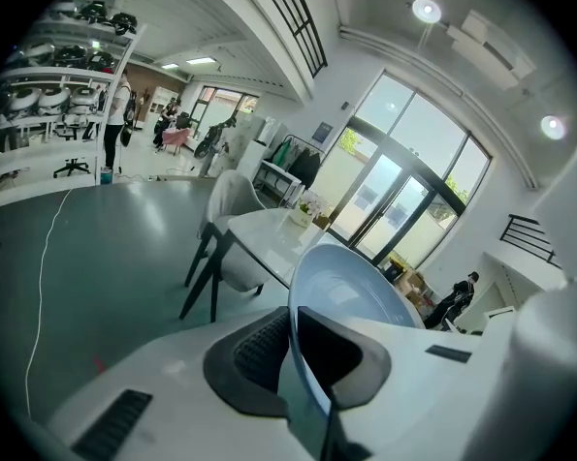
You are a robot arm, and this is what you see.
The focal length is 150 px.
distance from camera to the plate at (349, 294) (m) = 0.17
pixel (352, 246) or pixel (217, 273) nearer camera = pixel (217, 273)
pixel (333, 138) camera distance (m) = 2.85
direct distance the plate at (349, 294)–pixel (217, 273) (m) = 0.59
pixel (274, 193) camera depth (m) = 2.93
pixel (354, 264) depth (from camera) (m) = 0.20
